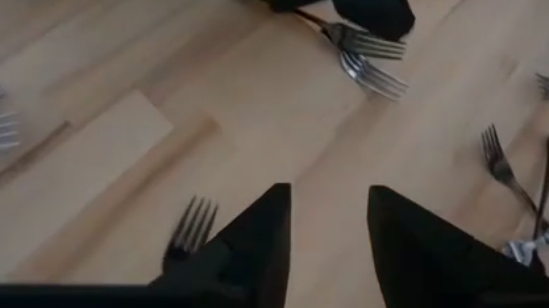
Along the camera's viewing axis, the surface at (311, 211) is 13 inches out.
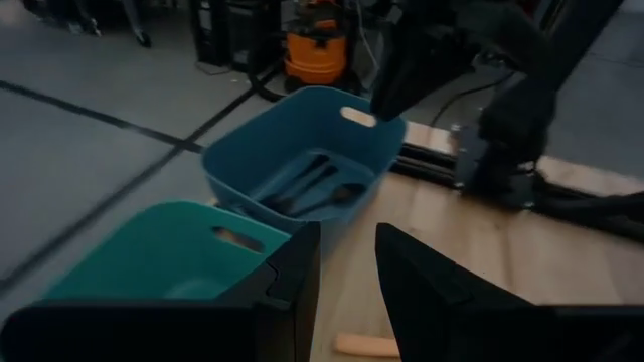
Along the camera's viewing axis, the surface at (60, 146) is 73 inches out.
